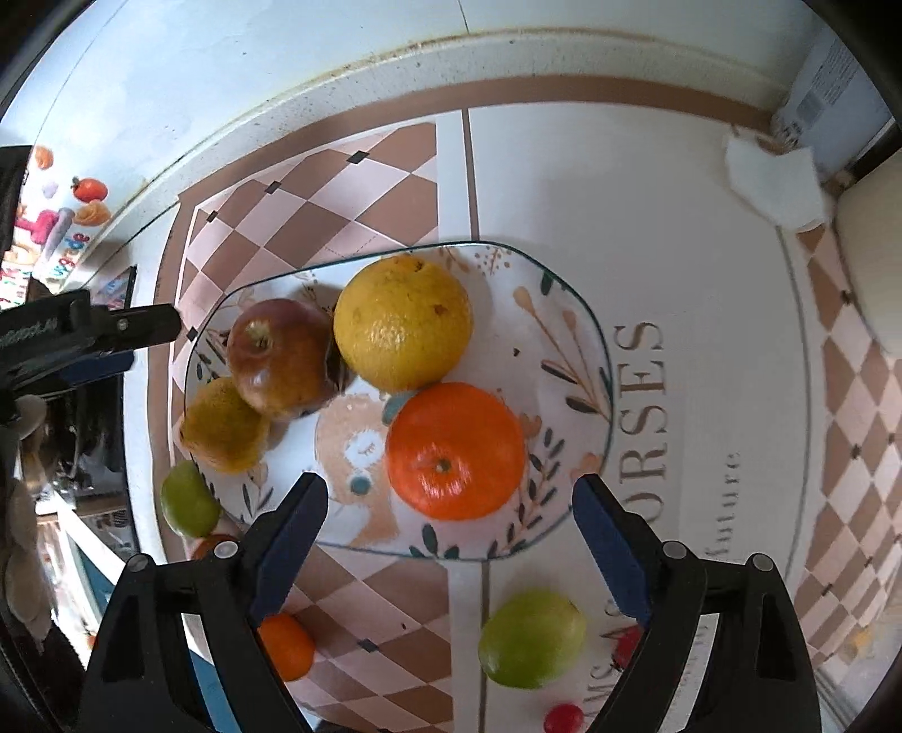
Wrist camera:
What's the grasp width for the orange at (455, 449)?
Somewhere near 58 millimetres.
